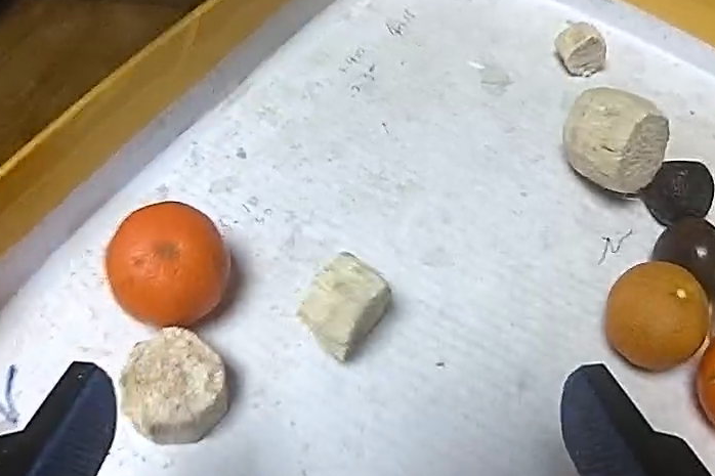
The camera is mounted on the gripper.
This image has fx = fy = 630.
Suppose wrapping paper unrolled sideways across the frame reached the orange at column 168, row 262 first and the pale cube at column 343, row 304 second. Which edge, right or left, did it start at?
Left
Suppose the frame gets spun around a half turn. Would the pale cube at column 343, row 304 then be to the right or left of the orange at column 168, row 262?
Left
